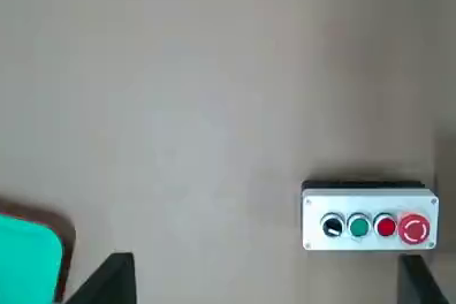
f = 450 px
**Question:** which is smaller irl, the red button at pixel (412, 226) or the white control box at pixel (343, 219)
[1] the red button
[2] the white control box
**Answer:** 1

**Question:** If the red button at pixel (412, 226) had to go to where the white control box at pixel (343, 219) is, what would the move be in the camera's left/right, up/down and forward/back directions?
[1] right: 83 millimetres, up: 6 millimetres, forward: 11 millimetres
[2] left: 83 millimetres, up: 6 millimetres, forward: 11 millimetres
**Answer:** 2

